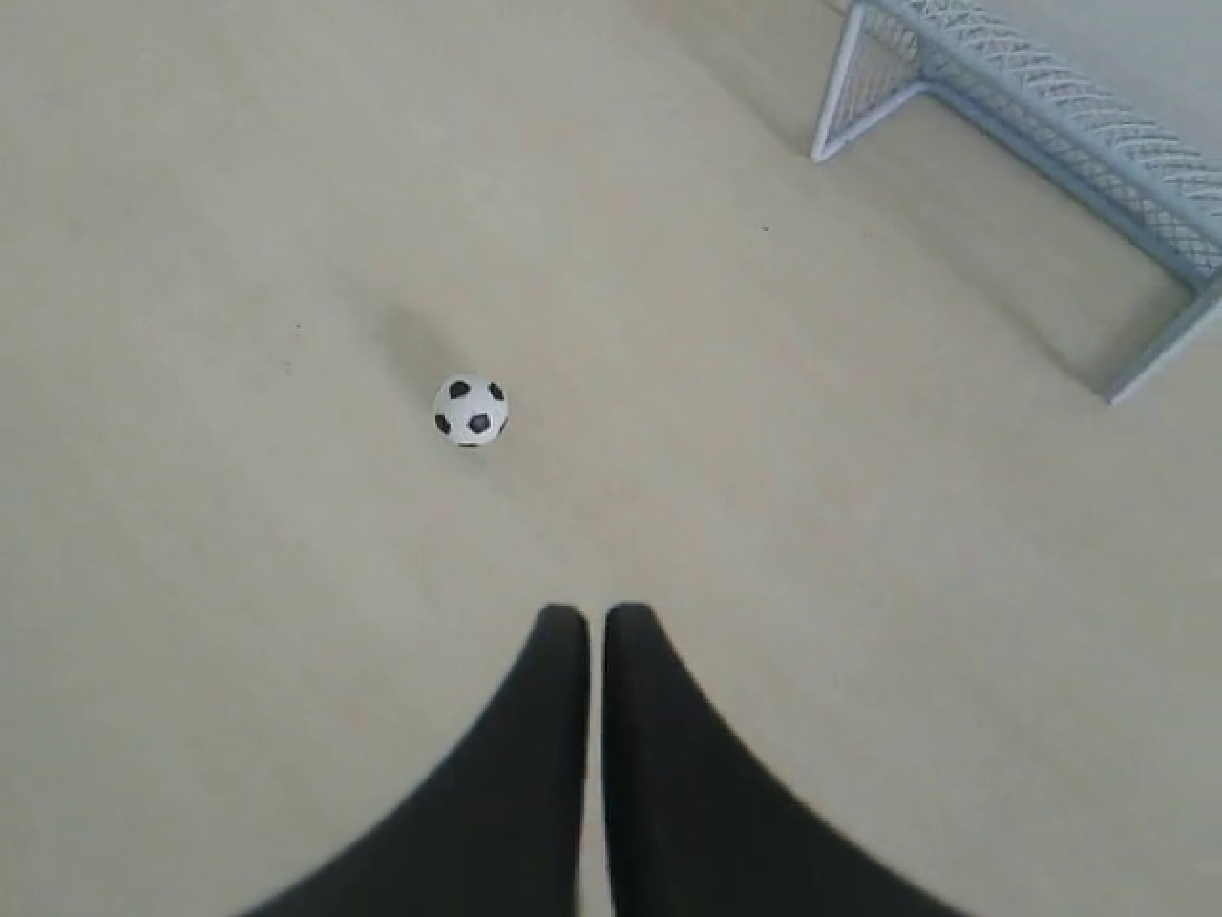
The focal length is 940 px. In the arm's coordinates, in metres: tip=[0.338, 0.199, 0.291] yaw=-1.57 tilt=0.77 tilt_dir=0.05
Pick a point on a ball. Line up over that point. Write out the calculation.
Ball: at (468, 405)
Going straight down, the gripper lands at: (625, 785)
Gap right in the image ≈ -0.071 m
Gap up in the image ≈ 0.157 m
Image right, in the arm's axes = (cos(yaw), sin(yaw)) = (cos(-1.57), sin(-1.57)) = (0.001, -1.000)
Image up, in the arm's axes = (-sin(yaw), cos(yaw)) = (1.000, 0.001)
Move = gap right · image right + gap up · image up = -0.071 · (0.001, -1.000) + 0.157 · (1.000, 0.001) = (0.157, 0.071) m
Goal = tip + move = (0.338, 0.199) + (0.157, 0.071) = (0.495, 0.270) m
Distance to move = √(0.157² + 0.071²) = 0.172 m
Lined up already (within 0.02 m)? 0.172 ≥ 0.02, so no
